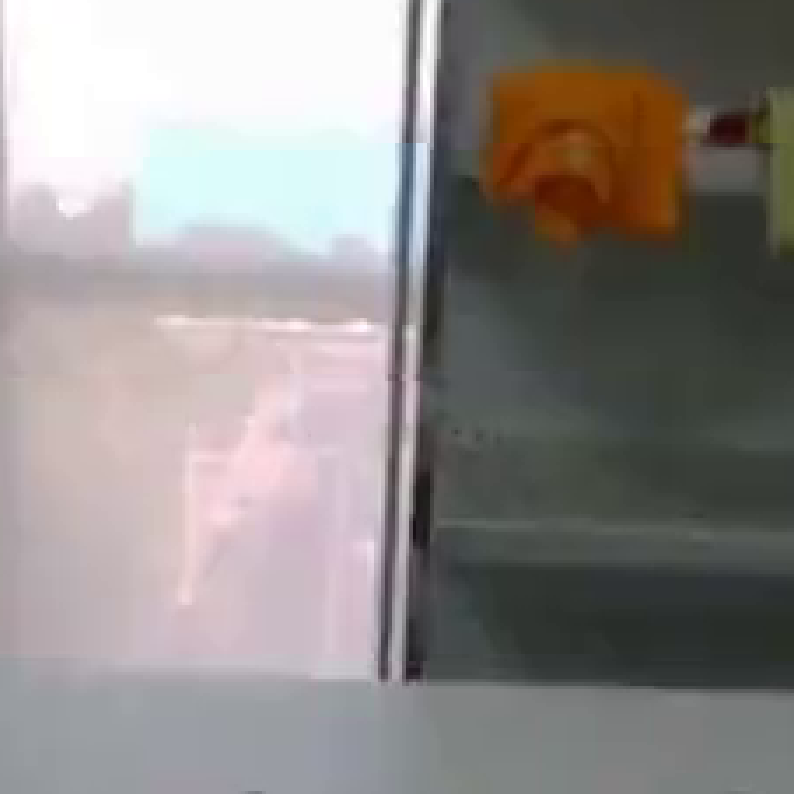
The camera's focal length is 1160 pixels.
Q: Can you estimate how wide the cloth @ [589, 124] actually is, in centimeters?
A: 18.1cm
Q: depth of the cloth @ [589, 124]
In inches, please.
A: 40.6in
